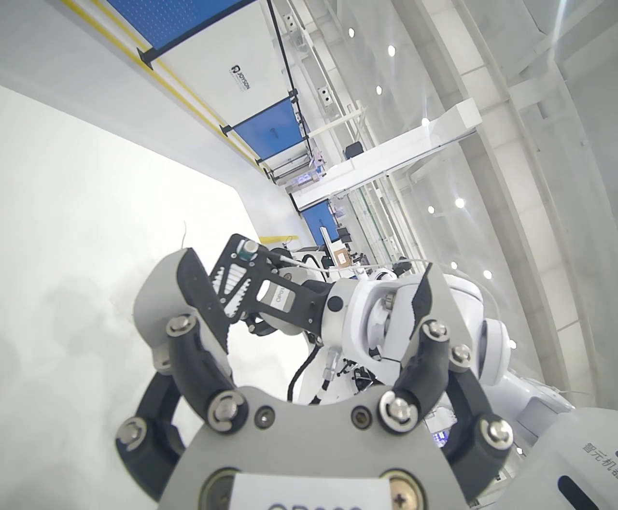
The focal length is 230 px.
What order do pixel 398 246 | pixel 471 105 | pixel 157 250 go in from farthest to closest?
pixel 398 246, pixel 471 105, pixel 157 250

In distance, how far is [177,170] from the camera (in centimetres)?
45.7

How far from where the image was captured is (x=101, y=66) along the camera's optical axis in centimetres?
127.0

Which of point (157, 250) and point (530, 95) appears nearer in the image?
point (157, 250)

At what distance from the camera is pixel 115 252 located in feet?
0.848

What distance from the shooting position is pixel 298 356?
2.176ft

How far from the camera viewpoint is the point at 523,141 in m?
2.909

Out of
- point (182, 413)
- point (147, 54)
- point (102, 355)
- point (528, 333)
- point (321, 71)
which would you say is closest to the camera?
point (102, 355)

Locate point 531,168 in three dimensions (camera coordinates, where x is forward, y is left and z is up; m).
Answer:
(2.927, -2.948, 1.167)

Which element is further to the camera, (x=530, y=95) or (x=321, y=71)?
(x=321, y=71)

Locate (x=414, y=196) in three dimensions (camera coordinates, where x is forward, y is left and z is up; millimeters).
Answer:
(5538, -2427, 1414)

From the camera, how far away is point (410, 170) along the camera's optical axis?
5344mm

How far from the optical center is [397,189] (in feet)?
18.342

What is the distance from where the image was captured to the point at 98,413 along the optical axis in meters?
0.179

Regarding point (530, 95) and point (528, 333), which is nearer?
point (530, 95)

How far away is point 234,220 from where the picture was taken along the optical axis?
64.2cm

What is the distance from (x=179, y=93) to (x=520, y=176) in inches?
166.08

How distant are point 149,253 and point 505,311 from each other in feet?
18.267

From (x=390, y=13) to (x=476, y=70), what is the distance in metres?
1.839

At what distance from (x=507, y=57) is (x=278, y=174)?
4.083 meters

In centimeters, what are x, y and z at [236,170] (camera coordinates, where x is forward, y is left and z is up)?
(297.5, 100.3, 109.9)

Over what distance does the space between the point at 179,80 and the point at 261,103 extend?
98.7cm

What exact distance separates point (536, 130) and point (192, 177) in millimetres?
3950
